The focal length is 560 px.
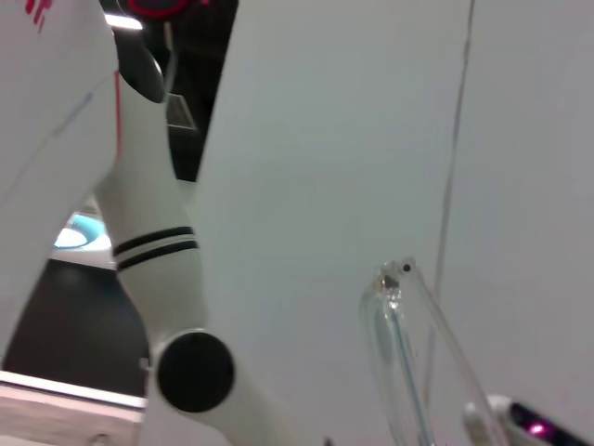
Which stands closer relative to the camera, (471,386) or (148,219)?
(148,219)

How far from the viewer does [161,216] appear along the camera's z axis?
440mm

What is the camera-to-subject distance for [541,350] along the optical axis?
779 millimetres

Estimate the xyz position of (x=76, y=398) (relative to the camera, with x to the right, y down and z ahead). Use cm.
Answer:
(-121.2, 93.0, 303.7)

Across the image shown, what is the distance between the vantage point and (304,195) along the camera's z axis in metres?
0.841

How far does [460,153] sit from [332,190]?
7.88 inches

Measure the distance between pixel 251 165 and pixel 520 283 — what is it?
0.426 m

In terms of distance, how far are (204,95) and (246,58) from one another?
1706mm

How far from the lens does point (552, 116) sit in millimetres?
855

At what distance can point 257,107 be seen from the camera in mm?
869

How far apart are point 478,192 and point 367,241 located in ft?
0.590

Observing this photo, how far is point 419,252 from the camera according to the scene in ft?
2.679

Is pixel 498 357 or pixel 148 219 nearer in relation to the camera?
pixel 148 219

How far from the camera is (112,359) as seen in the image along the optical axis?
125.10 inches

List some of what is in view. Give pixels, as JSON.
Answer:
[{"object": "glasses", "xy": [408, 353]}]

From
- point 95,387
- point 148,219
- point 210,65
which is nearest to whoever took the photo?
point 148,219

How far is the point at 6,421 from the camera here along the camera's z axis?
246.7 centimetres

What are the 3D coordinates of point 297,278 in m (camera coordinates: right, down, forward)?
(-0.008, 0.079, 0.818)
